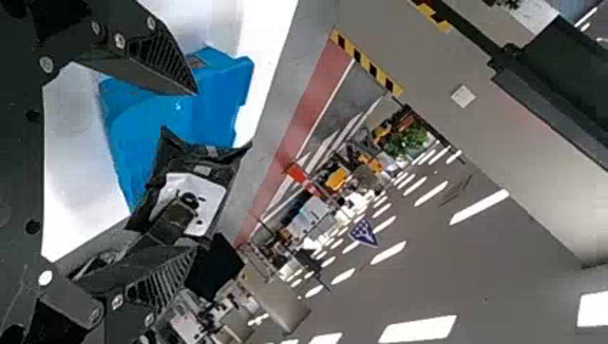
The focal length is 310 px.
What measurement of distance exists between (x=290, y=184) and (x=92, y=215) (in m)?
5.524

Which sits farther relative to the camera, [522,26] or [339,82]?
[339,82]

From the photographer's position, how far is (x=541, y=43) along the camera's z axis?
1264 mm

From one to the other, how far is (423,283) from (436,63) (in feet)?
9.761

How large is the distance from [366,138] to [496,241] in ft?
17.070

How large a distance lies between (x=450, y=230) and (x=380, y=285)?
142.3 centimetres

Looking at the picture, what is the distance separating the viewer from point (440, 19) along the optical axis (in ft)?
6.789

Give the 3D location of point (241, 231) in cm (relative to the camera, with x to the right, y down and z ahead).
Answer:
(-124.0, 120.3, 614.1)

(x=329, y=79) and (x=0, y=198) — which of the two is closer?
(x=0, y=198)

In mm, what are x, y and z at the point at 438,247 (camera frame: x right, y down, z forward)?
(1958, 1122, 4526)

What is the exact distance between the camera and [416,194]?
7.357 meters

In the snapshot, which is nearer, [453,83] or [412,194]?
[453,83]

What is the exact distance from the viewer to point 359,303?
5.123 metres

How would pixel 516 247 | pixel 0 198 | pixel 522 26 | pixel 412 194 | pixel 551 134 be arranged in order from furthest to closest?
pixel 412 194 → pixel 516 247 → pixel 522 26 → pixel 551 134 → pixel 0 198

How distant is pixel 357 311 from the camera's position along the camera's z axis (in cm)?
490.4

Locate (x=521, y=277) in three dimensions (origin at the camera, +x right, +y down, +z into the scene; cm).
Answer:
(193.9, 95.5, 274.8)

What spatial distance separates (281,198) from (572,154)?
511.7cm

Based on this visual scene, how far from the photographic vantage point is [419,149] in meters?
8.952

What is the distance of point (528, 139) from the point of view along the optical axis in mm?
2075

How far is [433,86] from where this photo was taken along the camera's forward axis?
7.549 ft

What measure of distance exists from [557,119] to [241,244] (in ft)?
21.936

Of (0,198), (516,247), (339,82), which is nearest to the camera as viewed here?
(0,198)

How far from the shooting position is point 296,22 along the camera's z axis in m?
2.157
